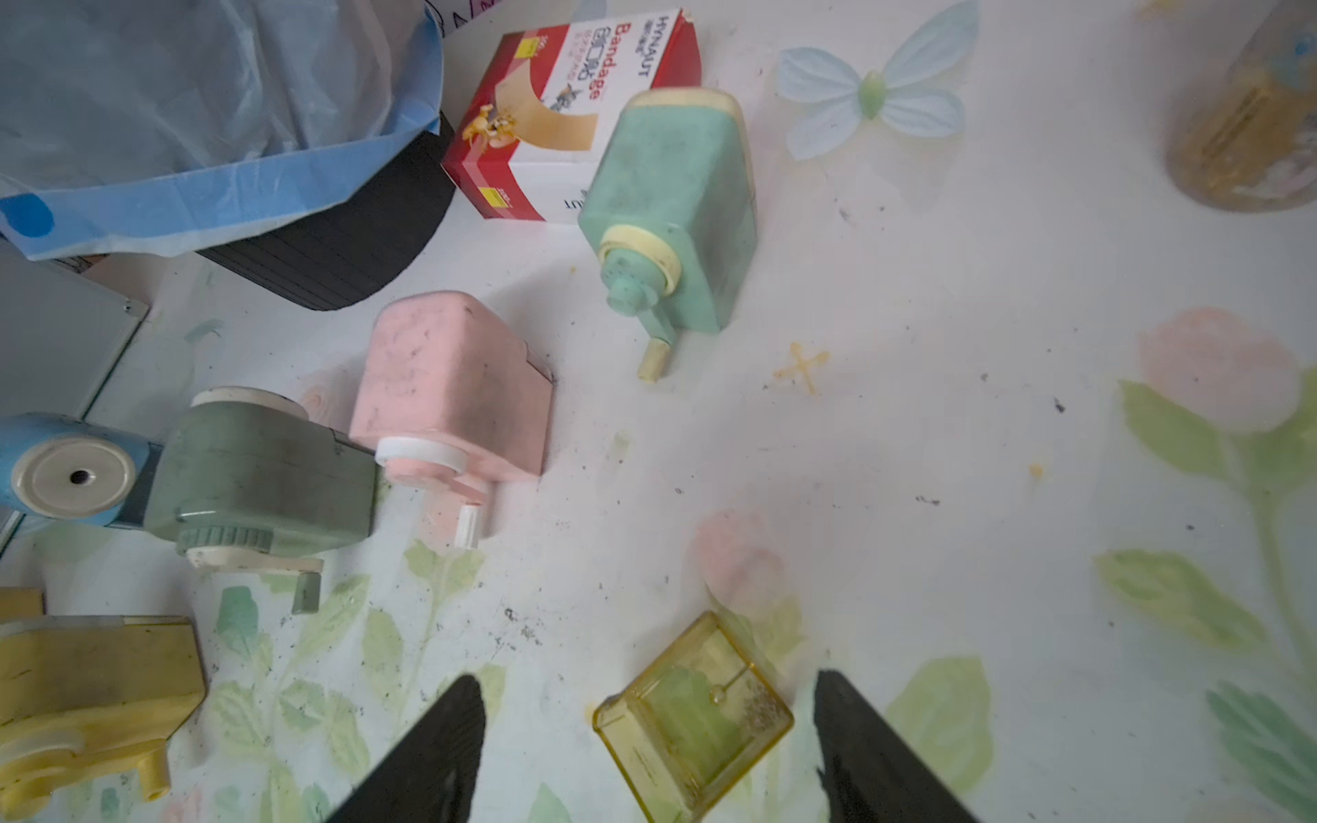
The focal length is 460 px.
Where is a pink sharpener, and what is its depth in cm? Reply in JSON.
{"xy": [455, 396], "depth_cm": 18.2}
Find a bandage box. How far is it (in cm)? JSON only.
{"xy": [564, 75], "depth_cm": 26.5}
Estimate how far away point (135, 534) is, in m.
0.339
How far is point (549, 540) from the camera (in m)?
0.230
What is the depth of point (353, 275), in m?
0.319
